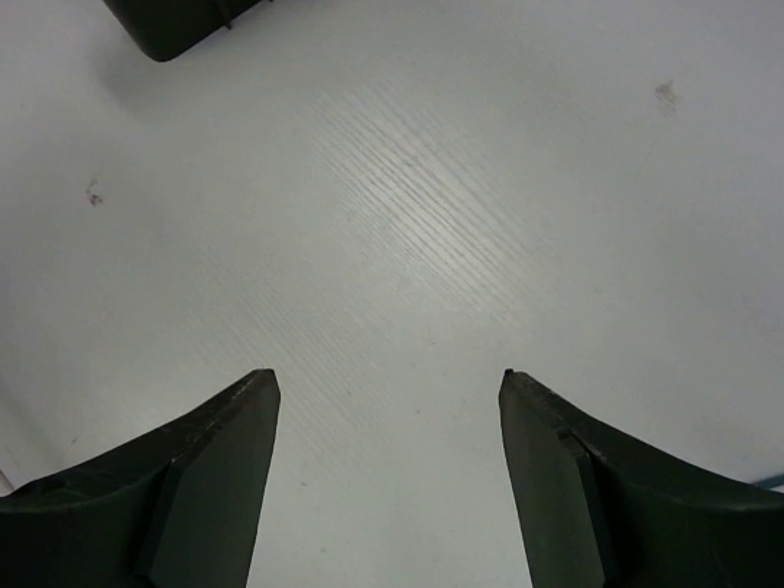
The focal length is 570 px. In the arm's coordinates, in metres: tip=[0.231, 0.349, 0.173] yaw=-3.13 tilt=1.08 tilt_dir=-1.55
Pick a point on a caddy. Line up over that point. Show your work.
Caddy: pixel (188, 3)
Spot straight below the gripper: (397, 411)
Gap right in the image ≈ -0.119 m
Gap up in the image ≈ 0.233 m
Image right, in the arm's axes = (cos(yaw), sin(yaw)) = (cos(-3.13), sin(-3.13)) = (-1.000, -0.012)
Image up, in the arm's axes = (-sin(yaw), cos(yaw)) = (0.012, -1.000)
Move = gap right · image right + gap up · image up = -0.119 · (-1.000, -0.012) + 0.233 · (0.012, -1.000) = (0.122, -0.232) m
New position = tip + move = (0.231, 0.349) + (0.122, -0.232) = (0.353, 0.117) m
Length of the move = √(0.122² + (-0.232)²) = 0.262 m
Lined up already (within 0.02 m)? 0.262 ≥ 0.02, so no
